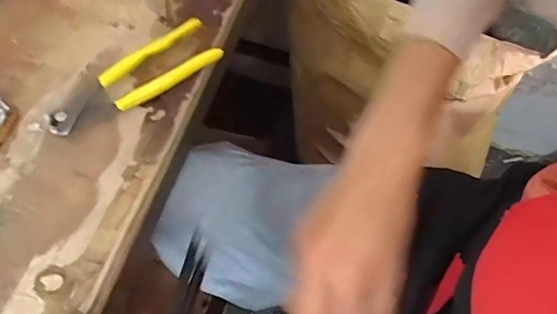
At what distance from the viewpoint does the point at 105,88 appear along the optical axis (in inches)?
18.53

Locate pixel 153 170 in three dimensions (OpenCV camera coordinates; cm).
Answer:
(-11.1, 1.2, 44.5)

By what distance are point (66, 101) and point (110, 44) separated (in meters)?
0.074

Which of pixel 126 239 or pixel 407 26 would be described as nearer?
pixel 126 239

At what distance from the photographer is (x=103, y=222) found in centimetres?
42.4

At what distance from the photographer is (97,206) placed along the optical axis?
1.415 feet

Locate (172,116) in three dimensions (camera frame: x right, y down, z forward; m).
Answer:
(-0.097, -0.038, 0.458)

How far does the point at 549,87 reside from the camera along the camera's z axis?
3.006ft

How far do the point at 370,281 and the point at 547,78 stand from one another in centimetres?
77.6

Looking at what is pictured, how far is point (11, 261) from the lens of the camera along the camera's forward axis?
422 mm

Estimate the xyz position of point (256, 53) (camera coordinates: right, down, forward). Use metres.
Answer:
(-0.049, -0.246, 1.142)

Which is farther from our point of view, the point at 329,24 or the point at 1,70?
the point at 329,24

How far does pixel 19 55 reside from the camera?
49.2 cm

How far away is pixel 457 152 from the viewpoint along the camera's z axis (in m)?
1.033

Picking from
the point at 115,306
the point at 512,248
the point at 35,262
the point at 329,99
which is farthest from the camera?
the point at 115,306

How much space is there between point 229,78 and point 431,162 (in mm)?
665

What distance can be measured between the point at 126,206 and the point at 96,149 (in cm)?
6.2

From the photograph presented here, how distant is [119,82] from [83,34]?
71 mm

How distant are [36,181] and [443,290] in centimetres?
38.4

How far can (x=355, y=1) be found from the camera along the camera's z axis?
56.7 centimetres

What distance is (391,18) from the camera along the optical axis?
542 millimetres

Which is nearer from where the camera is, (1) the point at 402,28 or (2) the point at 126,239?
(2) the point at 126,239

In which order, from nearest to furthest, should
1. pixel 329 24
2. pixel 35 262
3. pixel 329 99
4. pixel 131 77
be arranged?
pixel 35 262, pixel 131 77, pixel 329 24, pixel 329 99
